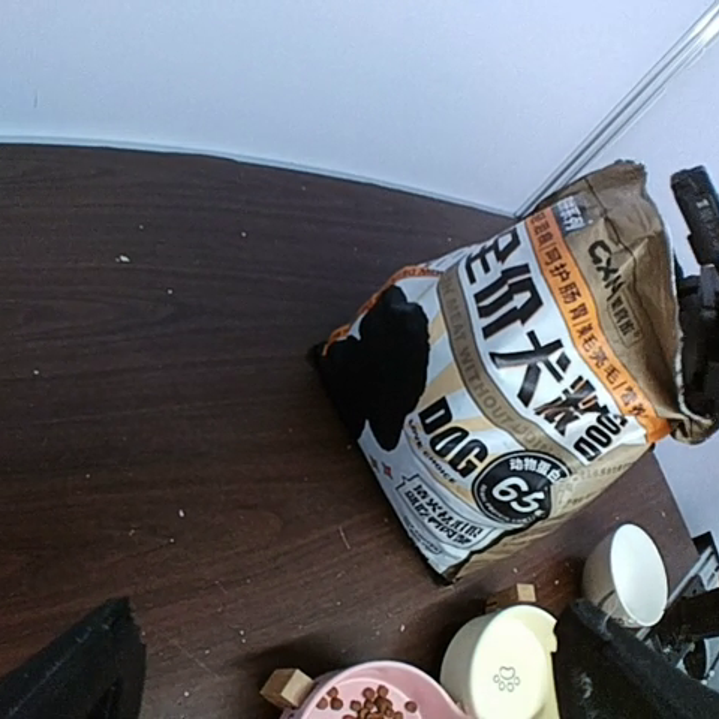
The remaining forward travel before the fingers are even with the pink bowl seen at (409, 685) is 12.6 centimeters.
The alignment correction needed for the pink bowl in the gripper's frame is 4.4 centimeters right and 23.6 centimeters down.
